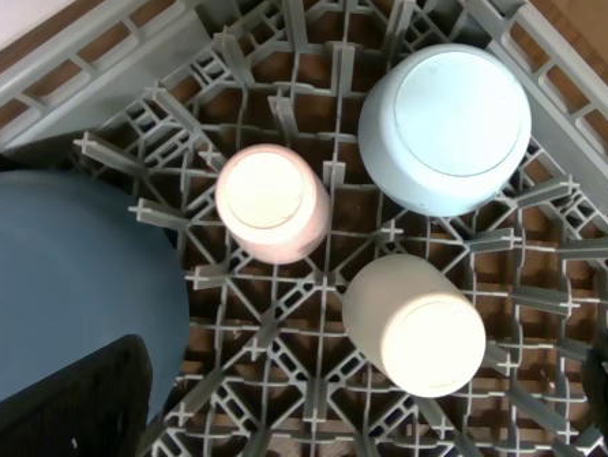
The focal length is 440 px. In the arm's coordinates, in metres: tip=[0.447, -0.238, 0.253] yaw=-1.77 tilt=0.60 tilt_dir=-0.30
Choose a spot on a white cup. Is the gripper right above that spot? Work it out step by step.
White cup: at (411, 319)
Spot straight below the gripper: (340, 311)
Error right in the picture: about 0.034 m
Error up in the picture: about 0.001 m
Picture right, in the arm's axes = (cos(yaw), sin(yaw)) = (cos(-1.77), sin(-1.77)) = (-0.198, -0.980)
Picture up, in the arm's axes = (-sin(yaw), cos(yaw)) = (0.980, -0.198)
Move = error right * picture right + error up * picture up = 0.034 * (-0.198, -0.980) + 0.001 * (0.980, -0.198) = (-0.006, -0.034) m
Target = tip + move = (0.447, -0.238) + (-0.006, -0.034) = (0.441, -0.272) m
Length of the move = sqrt((-0.006)^2 + (-0.034)^2) = 0.035 m
Lined up (within 0.02 m)? 0.035 >= 0.02, so no
